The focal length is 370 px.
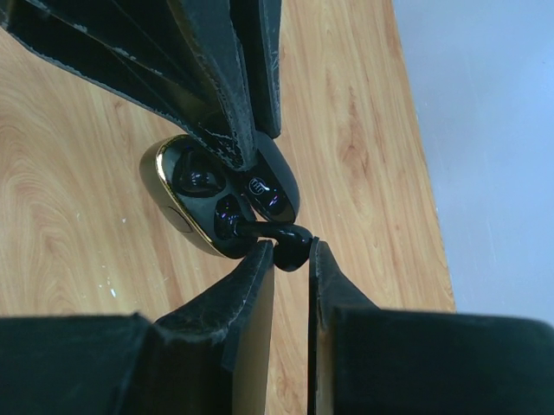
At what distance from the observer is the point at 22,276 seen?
1.101 feet

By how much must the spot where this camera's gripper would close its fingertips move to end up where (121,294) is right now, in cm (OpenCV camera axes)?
(-15.5, 6.8, 22.2)

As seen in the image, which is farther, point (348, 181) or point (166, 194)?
point (348, 181)

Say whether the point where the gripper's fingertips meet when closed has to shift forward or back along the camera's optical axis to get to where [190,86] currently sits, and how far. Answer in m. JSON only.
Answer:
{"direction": "back", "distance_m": 0.042}

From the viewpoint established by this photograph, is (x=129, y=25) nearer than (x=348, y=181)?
Yes

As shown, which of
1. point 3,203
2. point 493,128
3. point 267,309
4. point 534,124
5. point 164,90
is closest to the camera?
point 267,309

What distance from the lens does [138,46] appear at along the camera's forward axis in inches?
3.87

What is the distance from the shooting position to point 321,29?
51.8cm

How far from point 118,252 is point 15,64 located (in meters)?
0.19

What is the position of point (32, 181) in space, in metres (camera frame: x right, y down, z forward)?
(-0.218, -0.023, 0.344)

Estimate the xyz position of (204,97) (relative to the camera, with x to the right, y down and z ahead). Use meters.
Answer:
(-0.021, -0.032, 0.110)

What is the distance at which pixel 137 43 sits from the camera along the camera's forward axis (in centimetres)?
9.8

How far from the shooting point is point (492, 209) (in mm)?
523

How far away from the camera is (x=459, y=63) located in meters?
0.52

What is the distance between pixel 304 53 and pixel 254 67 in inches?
16.65

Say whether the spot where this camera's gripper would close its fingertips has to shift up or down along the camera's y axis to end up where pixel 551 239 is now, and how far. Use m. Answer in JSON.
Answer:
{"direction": "down", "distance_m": 0.025}

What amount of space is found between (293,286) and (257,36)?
0.228 ft

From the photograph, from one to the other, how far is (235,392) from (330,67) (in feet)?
1.70

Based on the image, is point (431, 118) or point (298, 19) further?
point (431, 118)

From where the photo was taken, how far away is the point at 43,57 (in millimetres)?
105

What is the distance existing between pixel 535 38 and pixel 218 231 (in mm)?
497

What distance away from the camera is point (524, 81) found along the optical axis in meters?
0.45

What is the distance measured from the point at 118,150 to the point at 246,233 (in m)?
0.29

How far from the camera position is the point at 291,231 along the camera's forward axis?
0.14 m

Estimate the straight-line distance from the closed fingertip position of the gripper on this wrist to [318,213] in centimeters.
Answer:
34.7

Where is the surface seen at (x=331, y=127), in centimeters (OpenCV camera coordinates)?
(7.7, -11.2, 51.4)

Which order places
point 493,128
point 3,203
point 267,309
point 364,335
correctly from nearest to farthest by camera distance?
point 364,335 < point 267,309 < point 3,203 < point 493,128
